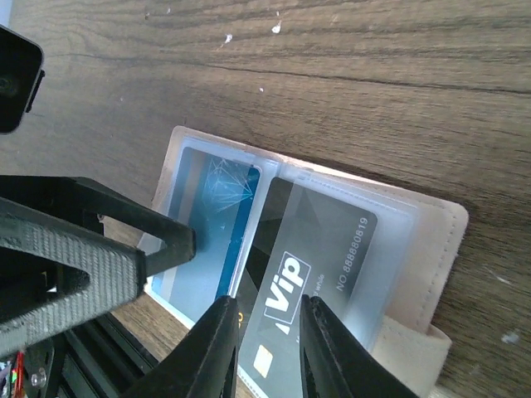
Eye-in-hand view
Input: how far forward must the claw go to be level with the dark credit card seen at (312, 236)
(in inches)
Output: About 1.5 inches
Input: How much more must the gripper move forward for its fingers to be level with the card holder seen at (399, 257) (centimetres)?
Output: About 1.8 centimetres
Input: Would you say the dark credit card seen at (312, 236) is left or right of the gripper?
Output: Right
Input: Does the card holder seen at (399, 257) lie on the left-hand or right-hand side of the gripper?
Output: Right
